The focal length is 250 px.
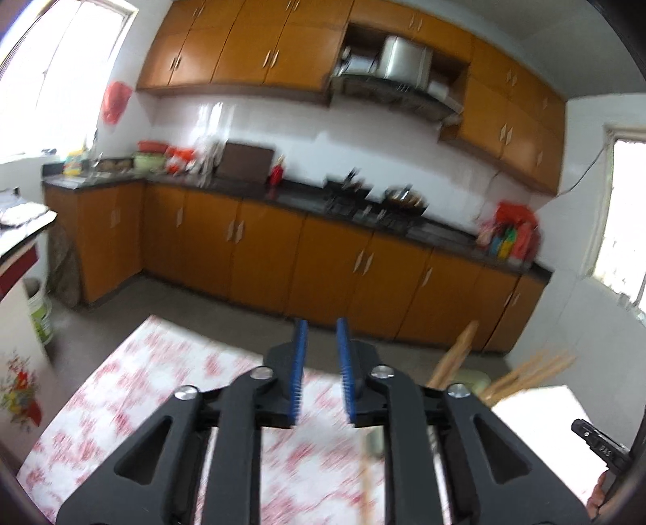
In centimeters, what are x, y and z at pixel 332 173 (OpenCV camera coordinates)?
(7.5, -66.3, 176.8)

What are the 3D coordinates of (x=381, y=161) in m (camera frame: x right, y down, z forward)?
(0.440, -0.752, 1.722)

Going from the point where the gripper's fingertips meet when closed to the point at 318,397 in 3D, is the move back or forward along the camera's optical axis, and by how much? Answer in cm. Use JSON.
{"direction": "forward", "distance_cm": 23.7}

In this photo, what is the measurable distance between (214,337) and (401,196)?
4.540 feet

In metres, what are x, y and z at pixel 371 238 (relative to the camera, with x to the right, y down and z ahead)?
(0.268, -0.132, 1.347)

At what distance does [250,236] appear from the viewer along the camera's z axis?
1.375m

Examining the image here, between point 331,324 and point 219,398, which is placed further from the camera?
point 331,324

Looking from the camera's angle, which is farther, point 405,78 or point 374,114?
point 374,114

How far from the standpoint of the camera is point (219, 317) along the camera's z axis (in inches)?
56.53

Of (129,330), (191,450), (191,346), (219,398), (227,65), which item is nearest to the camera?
(191,450)

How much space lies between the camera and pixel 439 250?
134.5 centimetres

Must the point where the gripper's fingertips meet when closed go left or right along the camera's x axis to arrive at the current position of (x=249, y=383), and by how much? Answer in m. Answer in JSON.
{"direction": "left", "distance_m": 0.024}

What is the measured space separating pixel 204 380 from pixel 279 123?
182.4 centimetres

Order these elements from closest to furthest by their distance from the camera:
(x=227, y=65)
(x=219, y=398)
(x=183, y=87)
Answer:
1. (x=219, y=398)
2. (x=227, y=65)
3. (x=183, y=87)

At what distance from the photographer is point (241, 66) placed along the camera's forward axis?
119.7cm

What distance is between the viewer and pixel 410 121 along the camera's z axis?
160.3 cm

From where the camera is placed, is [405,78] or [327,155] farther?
[327,155]

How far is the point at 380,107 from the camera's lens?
5.190 feet

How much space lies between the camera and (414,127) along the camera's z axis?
161.7 centimetres

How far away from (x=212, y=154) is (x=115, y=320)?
4.541 feet

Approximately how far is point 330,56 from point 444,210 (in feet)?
4.678

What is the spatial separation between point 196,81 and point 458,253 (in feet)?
6.837

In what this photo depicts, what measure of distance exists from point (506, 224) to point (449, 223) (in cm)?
53.9

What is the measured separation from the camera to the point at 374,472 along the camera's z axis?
0.251 m

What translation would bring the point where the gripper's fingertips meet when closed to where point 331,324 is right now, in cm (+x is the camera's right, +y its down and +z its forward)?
(5.9, 35.9, 142.1)

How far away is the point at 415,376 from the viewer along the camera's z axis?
1331 mm

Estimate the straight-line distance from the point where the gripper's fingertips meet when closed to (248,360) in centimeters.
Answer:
33.4
